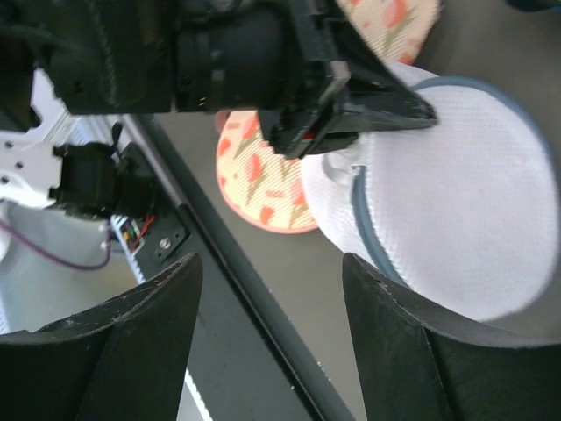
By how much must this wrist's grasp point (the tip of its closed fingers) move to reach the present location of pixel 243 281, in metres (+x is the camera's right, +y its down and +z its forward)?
(-0.043, 0.065, 0.280)

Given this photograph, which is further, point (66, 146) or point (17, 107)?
point (66, 146)

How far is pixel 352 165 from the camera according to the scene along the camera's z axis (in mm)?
208

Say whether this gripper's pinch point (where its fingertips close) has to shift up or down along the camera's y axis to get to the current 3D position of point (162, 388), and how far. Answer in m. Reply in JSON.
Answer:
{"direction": "down", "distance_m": 0.029}

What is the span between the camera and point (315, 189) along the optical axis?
246mm

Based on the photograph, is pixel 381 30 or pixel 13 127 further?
pixel 381 30

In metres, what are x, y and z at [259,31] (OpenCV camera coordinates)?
(-0.010, -0.088, 0.165)

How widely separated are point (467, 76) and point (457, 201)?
0.18 m

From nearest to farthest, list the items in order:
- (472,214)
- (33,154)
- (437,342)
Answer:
(437,342) → (472,214) → (33,154)

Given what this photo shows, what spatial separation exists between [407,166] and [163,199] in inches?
14.67

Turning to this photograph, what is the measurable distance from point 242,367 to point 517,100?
0.39 meters

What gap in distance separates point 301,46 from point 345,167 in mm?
80

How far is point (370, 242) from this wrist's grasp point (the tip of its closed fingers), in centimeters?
7.7

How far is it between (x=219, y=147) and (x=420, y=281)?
285 millimetres

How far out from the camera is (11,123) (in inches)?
5.92

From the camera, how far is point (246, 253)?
421 mm

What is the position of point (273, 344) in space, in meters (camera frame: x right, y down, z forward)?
(-0.007, 0.150, 0.393)

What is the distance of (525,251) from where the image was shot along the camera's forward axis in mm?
228

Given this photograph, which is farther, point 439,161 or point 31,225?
point 31,225

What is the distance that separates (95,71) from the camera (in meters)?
0.14

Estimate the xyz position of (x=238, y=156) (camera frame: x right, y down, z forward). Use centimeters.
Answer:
(-4.7, -6.4, 38.9)

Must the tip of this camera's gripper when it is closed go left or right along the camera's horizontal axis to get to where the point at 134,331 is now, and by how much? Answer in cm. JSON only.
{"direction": "left", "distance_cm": 2.9}

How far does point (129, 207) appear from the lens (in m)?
0.47

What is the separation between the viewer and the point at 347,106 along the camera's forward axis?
0.560 feet

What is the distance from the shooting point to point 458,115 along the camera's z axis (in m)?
0.22

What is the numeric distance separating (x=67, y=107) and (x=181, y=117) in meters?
0.37

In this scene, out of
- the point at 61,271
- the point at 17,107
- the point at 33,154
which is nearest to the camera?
the point at 17,107
